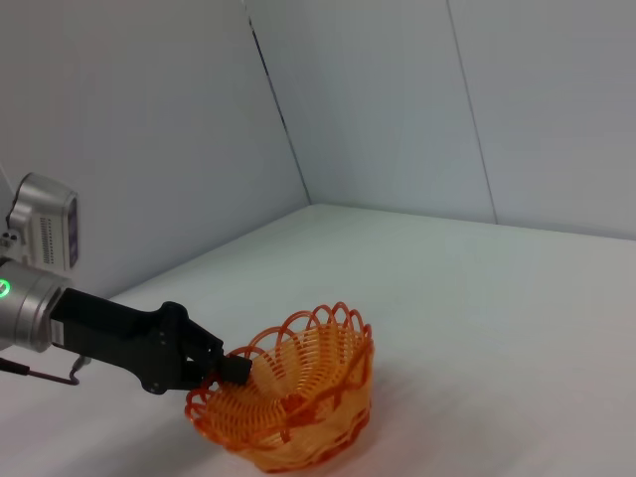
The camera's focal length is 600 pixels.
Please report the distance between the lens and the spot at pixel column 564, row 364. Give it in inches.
15.2
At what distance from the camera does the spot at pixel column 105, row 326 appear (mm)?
378
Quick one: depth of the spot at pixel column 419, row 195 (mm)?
738
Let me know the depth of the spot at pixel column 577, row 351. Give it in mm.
393
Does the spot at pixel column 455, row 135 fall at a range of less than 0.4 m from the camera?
no
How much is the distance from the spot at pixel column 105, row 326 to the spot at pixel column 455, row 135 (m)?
0.414
